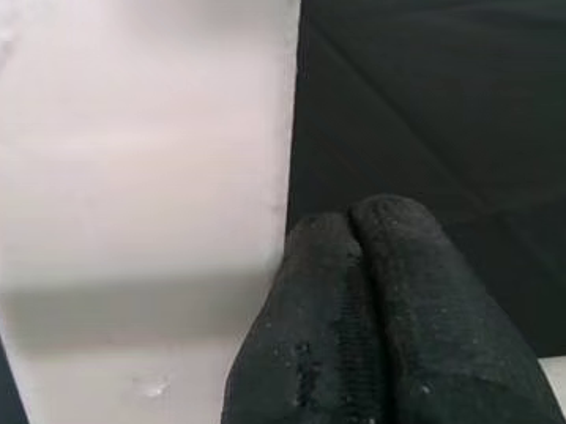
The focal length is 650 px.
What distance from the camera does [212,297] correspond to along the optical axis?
88 mm

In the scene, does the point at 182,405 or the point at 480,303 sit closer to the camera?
the point at 480,303

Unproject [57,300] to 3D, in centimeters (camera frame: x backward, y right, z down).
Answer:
(-8.6, -3.0, 1.2)

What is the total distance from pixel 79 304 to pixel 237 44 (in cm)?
4.1

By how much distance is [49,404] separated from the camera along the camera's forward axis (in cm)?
10.1

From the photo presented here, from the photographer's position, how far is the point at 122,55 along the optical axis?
6.9cm

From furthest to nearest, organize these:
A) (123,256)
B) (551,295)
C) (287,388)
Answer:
(551,295), (123,256), (287,388)

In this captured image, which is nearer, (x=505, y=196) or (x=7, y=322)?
(x=7, y=322)

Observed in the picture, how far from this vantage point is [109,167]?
0.075 metres

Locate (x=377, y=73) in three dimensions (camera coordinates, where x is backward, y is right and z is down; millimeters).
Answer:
(-387, 58, -85)

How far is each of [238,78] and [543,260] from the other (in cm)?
21.0

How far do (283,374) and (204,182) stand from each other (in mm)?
27

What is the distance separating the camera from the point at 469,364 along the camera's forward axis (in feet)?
0.198

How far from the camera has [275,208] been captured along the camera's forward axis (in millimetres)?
82

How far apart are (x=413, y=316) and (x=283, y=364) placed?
0.014 meters

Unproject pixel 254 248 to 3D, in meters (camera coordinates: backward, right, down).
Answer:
(-0.084, -0.004, 0.005)

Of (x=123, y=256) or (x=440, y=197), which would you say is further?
(x=440, y=197)

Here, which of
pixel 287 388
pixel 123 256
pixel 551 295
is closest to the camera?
pixel 287 388

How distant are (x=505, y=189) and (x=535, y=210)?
18 millimetres

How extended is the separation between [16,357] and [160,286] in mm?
26

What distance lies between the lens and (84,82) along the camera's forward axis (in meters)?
0.070

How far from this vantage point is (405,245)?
74mm

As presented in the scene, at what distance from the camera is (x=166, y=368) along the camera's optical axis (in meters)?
0.095
